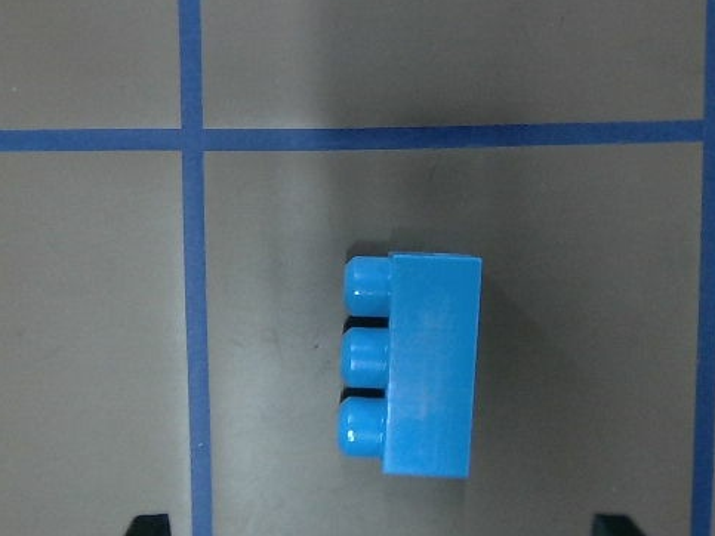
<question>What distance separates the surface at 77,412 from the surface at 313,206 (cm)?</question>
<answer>Around 14.9 centimetres</answer>
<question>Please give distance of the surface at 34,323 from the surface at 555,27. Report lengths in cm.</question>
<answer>Around 27.6 centimetres</answer>
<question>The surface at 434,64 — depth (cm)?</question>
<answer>Around 31.5 centimetres</answer>
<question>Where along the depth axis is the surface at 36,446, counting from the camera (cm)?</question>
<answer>Around 32.2 centimetres</answer>
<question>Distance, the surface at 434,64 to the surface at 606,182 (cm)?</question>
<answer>Around 9.6 centimetres</answer>
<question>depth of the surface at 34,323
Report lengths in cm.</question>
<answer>Around 31.7 centimetres</answer>
